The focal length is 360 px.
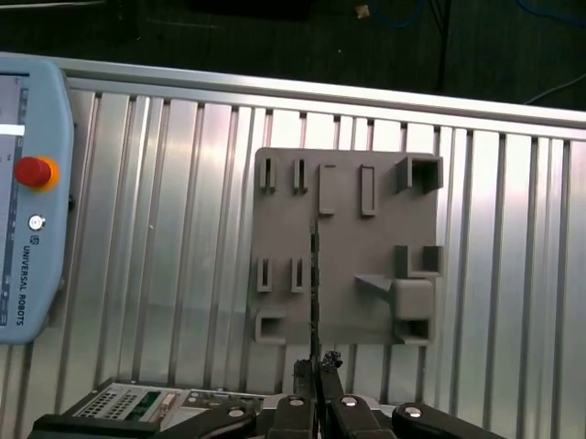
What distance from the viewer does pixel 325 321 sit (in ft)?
1.31

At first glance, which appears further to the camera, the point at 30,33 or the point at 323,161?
the point at 30,33

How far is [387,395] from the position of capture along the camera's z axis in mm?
404

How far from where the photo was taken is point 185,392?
377 mm

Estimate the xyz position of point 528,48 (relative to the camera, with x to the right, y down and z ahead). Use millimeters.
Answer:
(843, -629, 1276)

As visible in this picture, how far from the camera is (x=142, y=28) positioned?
4.073 feet

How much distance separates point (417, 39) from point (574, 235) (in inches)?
41.92

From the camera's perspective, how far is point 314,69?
123.7 cm

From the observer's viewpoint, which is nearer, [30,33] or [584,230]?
[584,230]

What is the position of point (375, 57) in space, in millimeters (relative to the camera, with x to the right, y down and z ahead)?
(289, -577, 1244)

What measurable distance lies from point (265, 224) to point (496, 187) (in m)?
0.28

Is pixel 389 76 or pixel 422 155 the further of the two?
pixel 389 76

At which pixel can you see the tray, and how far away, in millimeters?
[366,256], 404 millimeters

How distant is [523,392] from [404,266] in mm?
212

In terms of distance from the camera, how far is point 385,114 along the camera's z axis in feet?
1.38

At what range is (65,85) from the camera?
381 mm

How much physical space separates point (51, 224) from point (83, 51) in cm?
115.2

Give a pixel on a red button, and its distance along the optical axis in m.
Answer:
(31,171), 0.344 m

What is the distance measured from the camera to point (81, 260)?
15.77 inches

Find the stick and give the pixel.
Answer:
(314,275)

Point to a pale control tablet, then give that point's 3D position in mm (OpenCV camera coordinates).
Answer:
[27,239], at (-265, 15, 361)
